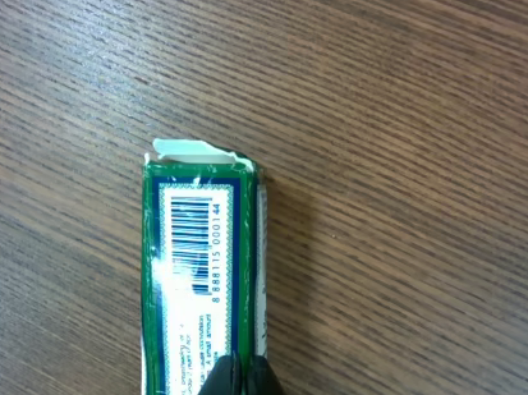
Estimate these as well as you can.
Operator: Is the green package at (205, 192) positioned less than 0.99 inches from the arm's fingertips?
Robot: no
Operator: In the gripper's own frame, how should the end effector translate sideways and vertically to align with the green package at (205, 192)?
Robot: 0.3 inches to the left, then 1.5 inches up
